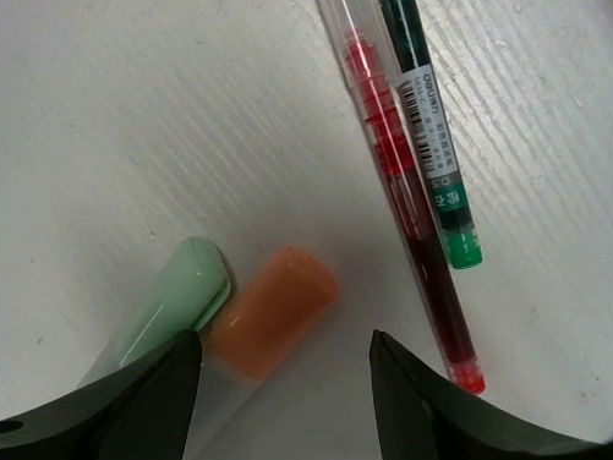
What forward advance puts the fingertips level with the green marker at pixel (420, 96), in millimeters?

43

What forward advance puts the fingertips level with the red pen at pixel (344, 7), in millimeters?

62

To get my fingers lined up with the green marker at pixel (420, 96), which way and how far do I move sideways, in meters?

right 0.038

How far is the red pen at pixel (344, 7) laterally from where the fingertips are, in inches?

right 0.7

